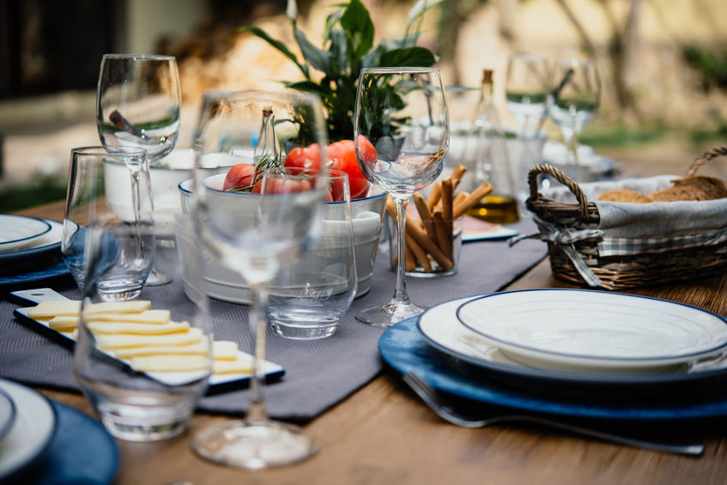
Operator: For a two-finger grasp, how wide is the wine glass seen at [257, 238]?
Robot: 2.7 in.
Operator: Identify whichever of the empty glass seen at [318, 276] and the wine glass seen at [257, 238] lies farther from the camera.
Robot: The empty glass.
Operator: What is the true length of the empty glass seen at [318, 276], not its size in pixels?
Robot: 5.1 in.
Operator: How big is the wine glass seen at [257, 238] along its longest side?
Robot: 9.0 in.
